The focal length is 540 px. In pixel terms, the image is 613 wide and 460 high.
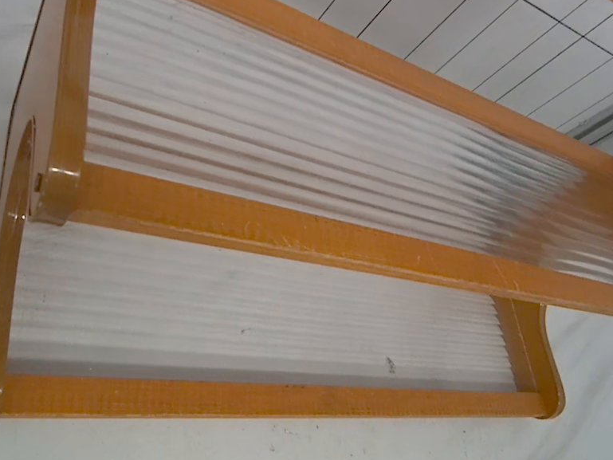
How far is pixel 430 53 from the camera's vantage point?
66.6cm

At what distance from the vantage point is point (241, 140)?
0.253 meters

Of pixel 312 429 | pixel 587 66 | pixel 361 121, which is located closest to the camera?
pixel 361 121

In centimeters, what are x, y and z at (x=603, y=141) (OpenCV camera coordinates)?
(42.8, -12.2, 83.3)

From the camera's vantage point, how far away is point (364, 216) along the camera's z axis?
0.933 ft

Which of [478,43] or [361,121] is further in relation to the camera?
[478,43]

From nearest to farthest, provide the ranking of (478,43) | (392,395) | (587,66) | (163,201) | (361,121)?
(163,201)
(361,121)
(392,395)
(478,43)
(587,66)

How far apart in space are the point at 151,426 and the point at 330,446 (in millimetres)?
138

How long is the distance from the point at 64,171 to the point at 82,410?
0.510 feet

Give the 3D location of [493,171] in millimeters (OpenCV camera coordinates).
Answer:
(125, -38, 381)

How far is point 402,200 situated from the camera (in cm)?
31.0

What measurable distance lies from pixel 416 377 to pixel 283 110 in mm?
274

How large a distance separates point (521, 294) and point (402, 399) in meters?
0.139

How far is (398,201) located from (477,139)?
0.109 metres

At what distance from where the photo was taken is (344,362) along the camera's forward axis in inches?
16.65

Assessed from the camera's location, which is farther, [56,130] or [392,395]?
[392,395]

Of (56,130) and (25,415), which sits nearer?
(56,130)

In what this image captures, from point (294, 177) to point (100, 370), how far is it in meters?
0.160

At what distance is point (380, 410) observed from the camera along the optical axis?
40.7 cm

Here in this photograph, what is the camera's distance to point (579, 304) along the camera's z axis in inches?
14.49

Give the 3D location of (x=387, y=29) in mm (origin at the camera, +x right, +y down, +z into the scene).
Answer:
(90, -214, 621)

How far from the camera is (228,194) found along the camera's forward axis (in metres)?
0.234

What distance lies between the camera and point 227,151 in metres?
0.245
